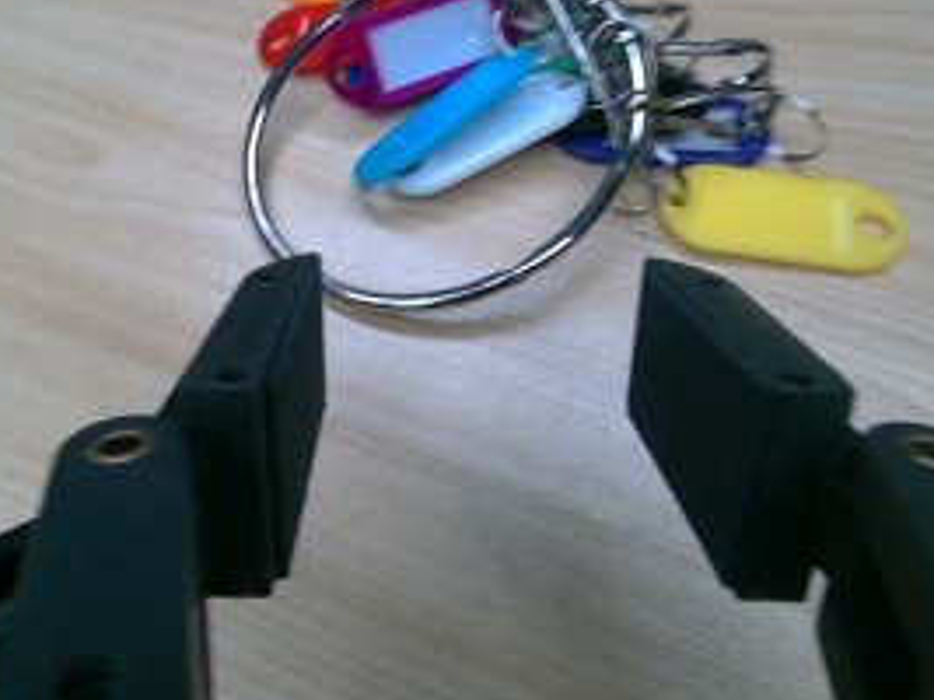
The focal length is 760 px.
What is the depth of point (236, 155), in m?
0.181
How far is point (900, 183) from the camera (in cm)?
16.1
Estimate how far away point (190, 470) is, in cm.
6.6
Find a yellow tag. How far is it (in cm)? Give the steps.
Pixel: (750, 211)
Edge pixels: (663, 201), (902, 233)
Size in pixels = √((902 - 663)² + (233 - 201)²) = 241 px
True size ≈ 4.7 cm
Distance from the camera = focal length × true size / size in pixels = 760 × 4.7 / 241 = 14.8 cm
